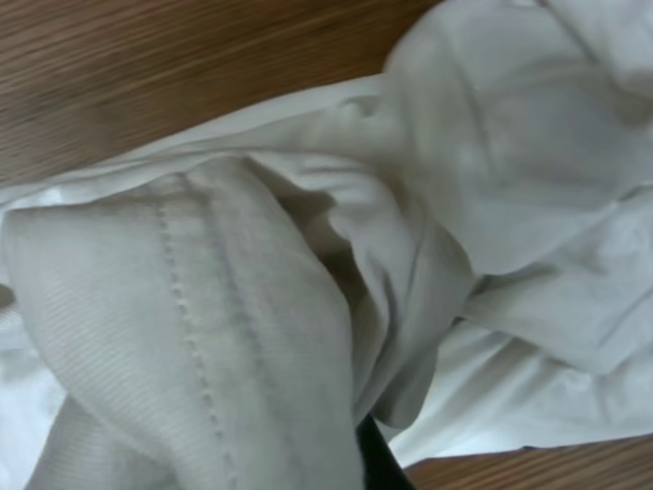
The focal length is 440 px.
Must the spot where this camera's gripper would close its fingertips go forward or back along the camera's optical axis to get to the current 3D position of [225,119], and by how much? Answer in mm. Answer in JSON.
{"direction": "forward", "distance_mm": 83}

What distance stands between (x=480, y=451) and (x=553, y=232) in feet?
0.375

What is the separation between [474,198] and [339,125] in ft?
0.200

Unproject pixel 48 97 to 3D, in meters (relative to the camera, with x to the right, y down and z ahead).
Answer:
(-0.108, -0.057, 0.164)

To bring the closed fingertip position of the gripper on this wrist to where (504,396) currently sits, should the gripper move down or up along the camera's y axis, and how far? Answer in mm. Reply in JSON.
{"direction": "down", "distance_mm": 37}

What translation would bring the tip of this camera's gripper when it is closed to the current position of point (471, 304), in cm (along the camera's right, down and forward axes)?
(6.8, -0.8, 9.9)

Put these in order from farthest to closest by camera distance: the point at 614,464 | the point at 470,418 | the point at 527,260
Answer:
the point at 614,464, the point at 470,418, the point at 527,260

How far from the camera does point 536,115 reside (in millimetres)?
182

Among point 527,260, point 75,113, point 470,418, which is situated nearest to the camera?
point 75,113

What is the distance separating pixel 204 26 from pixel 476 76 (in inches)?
4.32

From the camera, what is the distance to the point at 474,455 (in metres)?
0.232

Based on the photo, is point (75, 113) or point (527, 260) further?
point (527, 260)

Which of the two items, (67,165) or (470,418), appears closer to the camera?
(67,165)

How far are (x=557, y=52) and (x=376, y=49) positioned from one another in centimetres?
7.6

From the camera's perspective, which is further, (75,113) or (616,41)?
(616,41)

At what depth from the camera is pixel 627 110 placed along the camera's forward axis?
19.7 centimetres

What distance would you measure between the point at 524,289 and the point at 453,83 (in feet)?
0.303

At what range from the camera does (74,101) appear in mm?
166

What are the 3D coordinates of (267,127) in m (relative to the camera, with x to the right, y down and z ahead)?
(-0.025, -0.048, 0.181)

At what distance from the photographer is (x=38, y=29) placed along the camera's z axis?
0.524 feet

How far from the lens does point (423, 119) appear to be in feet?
0.583

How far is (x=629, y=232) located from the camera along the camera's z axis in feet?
0.663

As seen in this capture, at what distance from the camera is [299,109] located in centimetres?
18.2

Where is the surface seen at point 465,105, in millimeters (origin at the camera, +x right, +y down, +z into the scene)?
(55, -55, 178)

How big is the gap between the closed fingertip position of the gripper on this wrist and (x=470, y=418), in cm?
14.5

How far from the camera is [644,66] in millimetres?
200

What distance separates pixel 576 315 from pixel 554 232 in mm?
43
